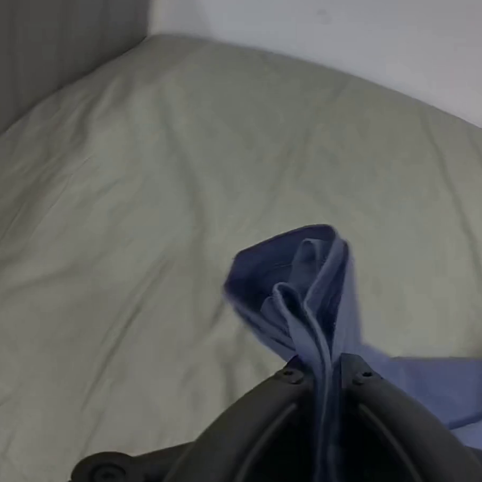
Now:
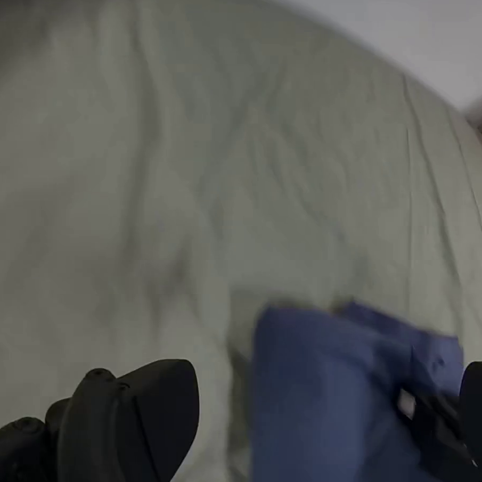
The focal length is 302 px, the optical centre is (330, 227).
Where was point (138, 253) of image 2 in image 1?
[205, 326]
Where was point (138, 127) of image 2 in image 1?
[187, 217]
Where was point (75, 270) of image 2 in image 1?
[155, 346]
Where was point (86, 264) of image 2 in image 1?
[164, 340]
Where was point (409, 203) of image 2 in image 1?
[440, 239]
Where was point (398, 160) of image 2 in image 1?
[425, 199]
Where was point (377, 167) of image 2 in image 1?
[405, 211]
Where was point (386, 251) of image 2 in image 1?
[421, 290]
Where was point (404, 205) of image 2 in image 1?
[435, 243]
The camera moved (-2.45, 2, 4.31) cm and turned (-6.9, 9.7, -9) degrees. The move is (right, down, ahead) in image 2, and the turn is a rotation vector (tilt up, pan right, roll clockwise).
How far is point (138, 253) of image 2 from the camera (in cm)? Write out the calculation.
Same point in image 1: (205, 326)
Lens distortion: too large to triangulate
Depth ≈ 19.8 cm
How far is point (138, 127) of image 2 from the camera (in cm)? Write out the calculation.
Same point in image 1: (187, 217)
Lens distortion: too large to triangulate
Depth ≈ 25.6 cm
